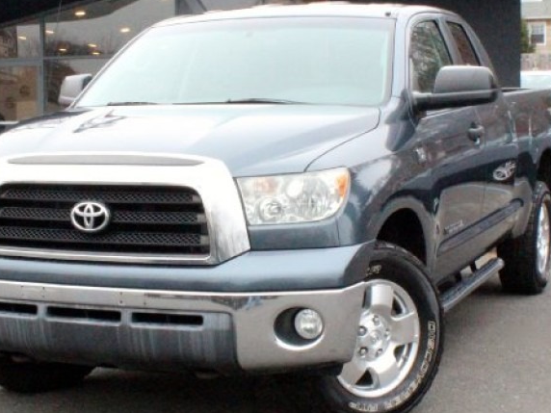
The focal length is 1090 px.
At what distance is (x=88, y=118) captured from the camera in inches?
207

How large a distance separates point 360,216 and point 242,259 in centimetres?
55

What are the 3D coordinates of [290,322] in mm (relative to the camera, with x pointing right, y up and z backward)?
(59, -457, -4319)

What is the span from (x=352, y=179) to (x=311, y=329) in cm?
67

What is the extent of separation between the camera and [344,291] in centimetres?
431

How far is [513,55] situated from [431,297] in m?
13.9

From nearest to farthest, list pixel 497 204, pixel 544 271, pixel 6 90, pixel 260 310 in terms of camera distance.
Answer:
pixel 260 310 → pixel 497 204 → pixel 544 271 → pixel 6 90

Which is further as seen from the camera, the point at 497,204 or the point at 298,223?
the point at 497,204

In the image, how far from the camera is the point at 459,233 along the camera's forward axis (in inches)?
236

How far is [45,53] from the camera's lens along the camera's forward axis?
18.9m

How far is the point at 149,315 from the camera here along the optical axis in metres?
4.31

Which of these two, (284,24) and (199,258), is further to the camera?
(284,24)

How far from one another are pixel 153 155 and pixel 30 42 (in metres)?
15.5

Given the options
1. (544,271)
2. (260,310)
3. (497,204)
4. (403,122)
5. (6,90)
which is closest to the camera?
(260,310)

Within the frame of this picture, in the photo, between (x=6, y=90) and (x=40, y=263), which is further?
(x=6, y=90)

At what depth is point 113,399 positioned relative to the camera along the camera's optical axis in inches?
214

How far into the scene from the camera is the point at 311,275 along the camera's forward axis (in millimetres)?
4291

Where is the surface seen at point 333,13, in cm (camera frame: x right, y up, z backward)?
(32, 107, -607)

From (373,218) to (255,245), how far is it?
573 millimetres

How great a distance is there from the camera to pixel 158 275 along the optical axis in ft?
14.1

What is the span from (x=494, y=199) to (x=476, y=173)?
475mm

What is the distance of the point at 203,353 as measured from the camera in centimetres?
427

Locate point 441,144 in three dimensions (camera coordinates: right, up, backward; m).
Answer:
(0.86, 0.32, -5.66)
